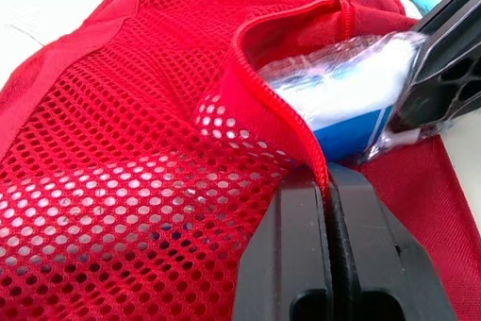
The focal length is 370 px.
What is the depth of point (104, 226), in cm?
10.1
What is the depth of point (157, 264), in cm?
9.5
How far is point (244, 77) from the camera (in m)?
0.099
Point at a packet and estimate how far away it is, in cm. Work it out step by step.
Position in the image: (348, 92)
Edges: (339, 42), (373, 155)
Size in pixels = √((373 − 339)² + (155 − 42)²) = 118 px
Physical size ≈ 3.7 cm
Depth = focal length × physical size ÷ size in pixels = 370 × 3.7 ÷ 118 = 11.6 cm
